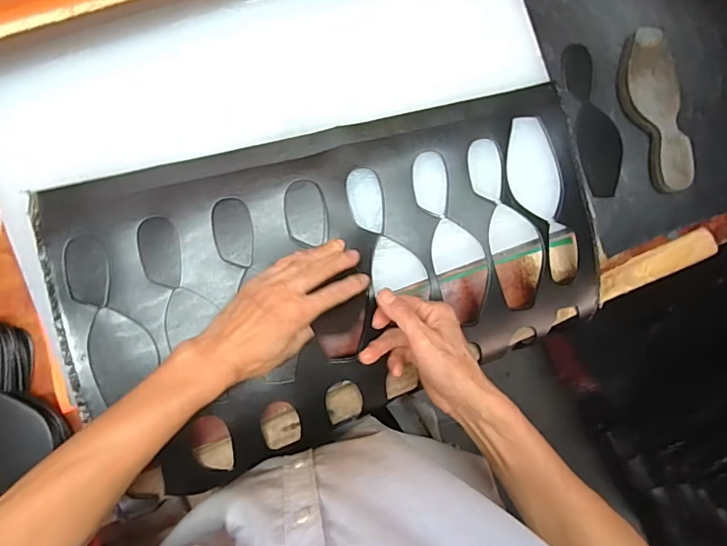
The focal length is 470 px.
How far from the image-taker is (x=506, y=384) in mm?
1594

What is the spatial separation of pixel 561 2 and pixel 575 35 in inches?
1.68

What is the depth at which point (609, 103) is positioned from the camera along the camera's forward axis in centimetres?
60.0

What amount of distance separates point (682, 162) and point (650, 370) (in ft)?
2.985

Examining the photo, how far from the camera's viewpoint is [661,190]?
60.1 cm

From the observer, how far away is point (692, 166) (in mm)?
582

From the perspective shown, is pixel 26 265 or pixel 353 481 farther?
pixel 26 265

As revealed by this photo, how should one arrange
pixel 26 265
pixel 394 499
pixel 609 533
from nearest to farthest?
pixel 394 499 → pixel 609 533 → pixel 26 265

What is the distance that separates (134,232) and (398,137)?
29.2 centimetres

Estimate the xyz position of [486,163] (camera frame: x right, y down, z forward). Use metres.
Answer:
(0.138, -0.123, 0.527)

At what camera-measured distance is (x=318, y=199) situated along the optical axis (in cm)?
49.7

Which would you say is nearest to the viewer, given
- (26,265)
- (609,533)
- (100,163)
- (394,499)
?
(394,499)

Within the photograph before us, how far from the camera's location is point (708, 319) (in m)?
1.213

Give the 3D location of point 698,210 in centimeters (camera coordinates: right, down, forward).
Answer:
(43.9, -8.2, 61.4)

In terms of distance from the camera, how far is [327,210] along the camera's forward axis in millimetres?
498

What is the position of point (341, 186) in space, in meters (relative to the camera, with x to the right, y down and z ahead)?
(-0.023, -0.091, 0.496)

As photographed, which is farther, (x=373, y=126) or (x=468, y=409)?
(x=373, y=126)

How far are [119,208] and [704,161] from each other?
2.314 feet

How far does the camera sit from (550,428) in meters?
1.554

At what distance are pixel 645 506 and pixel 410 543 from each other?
4.818 ft

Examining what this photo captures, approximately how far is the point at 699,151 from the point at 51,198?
760 millimetres

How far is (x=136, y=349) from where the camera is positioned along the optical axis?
18.63 inches
